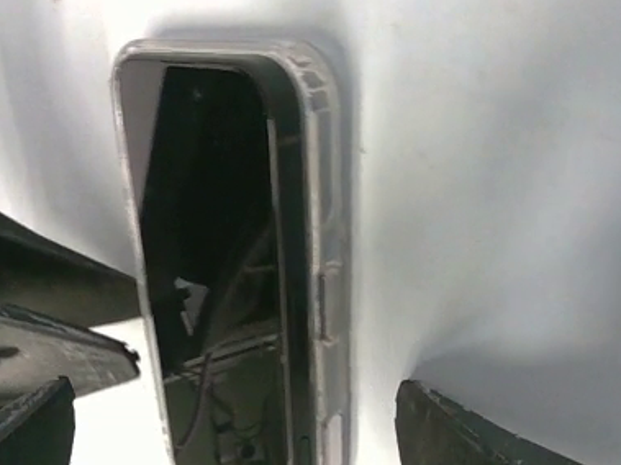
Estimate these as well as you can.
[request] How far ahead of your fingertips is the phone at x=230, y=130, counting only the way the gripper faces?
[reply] 0.034 m
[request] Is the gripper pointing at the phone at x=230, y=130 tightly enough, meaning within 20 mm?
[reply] no
